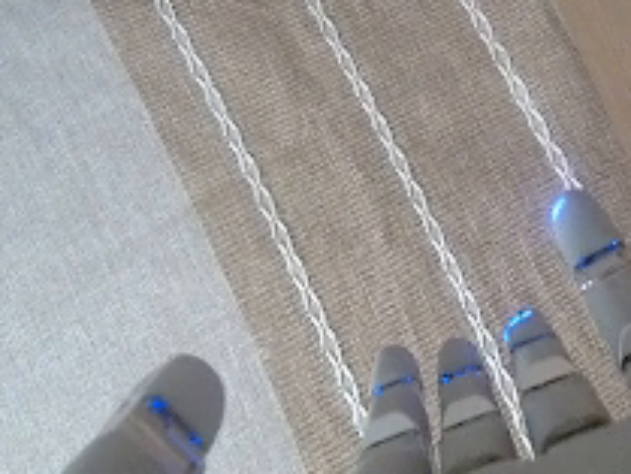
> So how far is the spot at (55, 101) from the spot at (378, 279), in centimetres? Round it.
31 centimeters.
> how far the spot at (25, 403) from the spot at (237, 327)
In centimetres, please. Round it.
18 centimeters.
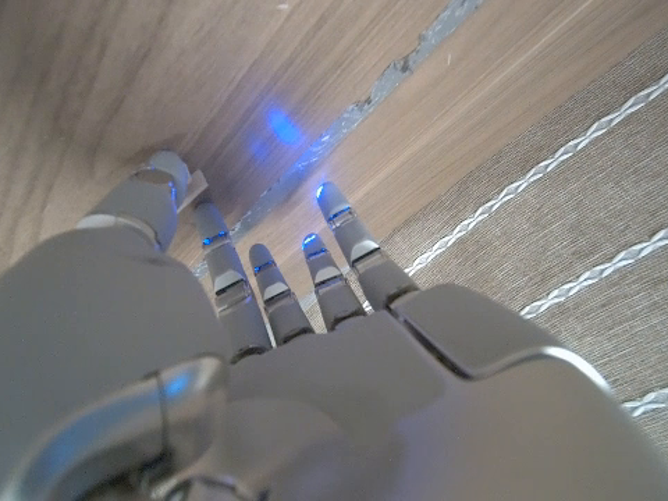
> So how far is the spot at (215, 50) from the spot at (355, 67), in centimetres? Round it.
7 centimeters.
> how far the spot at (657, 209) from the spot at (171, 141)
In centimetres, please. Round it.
40 centimeters.
